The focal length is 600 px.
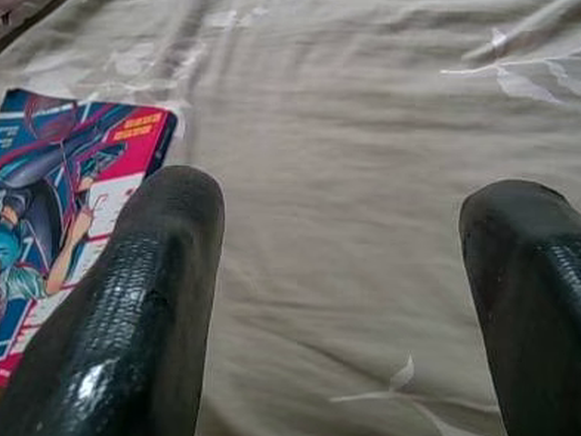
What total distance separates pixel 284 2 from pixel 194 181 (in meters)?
0.391

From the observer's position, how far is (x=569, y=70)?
14.67 inches

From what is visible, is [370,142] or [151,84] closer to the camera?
[370,142]

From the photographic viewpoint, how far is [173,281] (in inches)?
2.68

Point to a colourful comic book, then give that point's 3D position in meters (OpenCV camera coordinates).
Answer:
[31, 219], at (-0.184, 0.001, 0.423)

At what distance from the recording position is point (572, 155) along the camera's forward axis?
13.83 inches

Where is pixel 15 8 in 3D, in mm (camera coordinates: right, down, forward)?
(-236, -180, 495)

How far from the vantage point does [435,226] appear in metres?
0.356

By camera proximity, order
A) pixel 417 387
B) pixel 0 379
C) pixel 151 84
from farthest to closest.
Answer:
pixel 151 84
pixel 0 379
pixel 417 387

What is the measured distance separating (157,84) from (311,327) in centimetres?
22.5

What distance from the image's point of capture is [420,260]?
0.351m

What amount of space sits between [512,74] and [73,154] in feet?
1.032

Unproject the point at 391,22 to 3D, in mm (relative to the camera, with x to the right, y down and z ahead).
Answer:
(73, -143, 421)

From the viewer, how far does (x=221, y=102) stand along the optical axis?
0.431 meters

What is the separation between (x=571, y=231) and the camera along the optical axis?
76 mm

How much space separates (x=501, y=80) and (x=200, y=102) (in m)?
0.213

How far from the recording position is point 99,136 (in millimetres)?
435
